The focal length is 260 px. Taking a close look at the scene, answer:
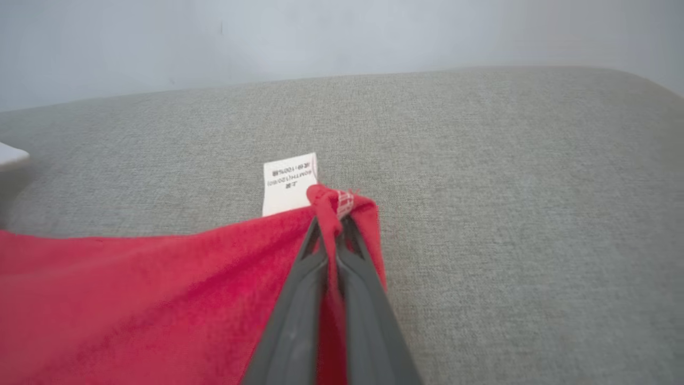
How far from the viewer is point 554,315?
4.16 inches

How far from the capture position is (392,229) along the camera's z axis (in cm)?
13.3

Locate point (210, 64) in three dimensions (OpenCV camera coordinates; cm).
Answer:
(-20.5, -22.6, 39.6)

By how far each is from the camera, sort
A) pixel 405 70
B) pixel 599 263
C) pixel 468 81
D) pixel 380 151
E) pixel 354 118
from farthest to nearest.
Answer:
pixel 405 70
pixel 468 81
pixel 354 118
pixel 380 151
pixel 599 263

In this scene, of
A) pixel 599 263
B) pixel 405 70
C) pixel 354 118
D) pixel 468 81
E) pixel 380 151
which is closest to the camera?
pixel 599 263

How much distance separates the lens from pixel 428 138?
0.574ft

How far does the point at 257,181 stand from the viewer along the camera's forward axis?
0.520ft

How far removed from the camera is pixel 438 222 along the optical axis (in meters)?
0.134

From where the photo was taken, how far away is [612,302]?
107 millimetres

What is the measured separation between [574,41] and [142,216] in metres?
0.541

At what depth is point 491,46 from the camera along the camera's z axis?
1.194 feet

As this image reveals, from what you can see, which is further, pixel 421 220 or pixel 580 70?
pixel 580 70

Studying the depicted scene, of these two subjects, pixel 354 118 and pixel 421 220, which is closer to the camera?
pixel 421 220

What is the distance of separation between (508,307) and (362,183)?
9.3 centimetres

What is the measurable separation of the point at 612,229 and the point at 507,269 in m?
0.064

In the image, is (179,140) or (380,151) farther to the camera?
(179,140)

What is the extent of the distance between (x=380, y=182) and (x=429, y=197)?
29 millimetres

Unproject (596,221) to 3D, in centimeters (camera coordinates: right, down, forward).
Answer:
(13.0, 0.5, 13.1)

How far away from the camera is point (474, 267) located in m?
0.119

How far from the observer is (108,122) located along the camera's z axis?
22.5cm

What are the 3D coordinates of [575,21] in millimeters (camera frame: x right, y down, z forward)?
(309, -255, 333)

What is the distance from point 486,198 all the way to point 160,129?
0.242m

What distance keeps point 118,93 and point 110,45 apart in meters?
0.083
